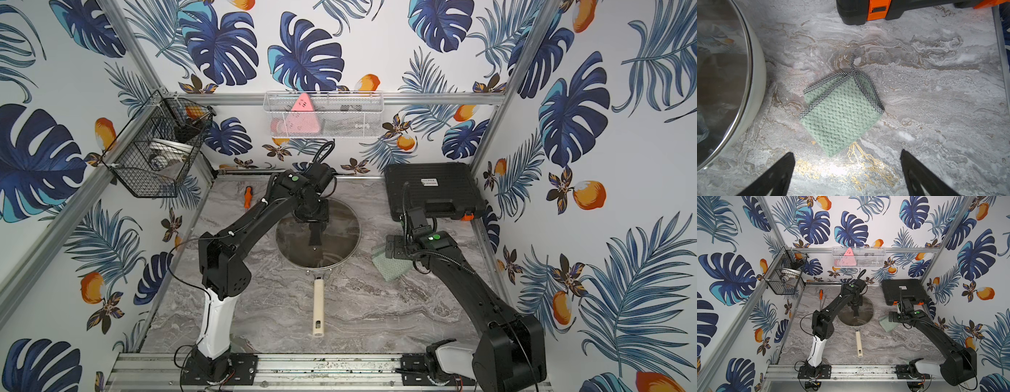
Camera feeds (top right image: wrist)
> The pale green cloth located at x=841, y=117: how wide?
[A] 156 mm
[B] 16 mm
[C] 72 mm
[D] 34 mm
[A]
